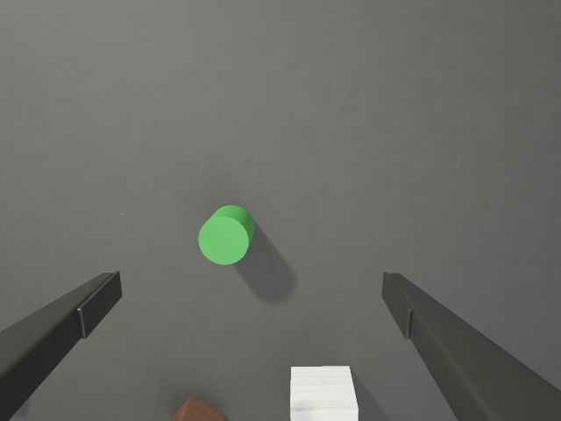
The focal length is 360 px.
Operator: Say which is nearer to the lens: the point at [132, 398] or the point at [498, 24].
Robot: the point at [498, 24]
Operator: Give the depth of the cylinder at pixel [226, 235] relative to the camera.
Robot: 8 inches
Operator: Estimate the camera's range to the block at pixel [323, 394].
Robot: 9 inches
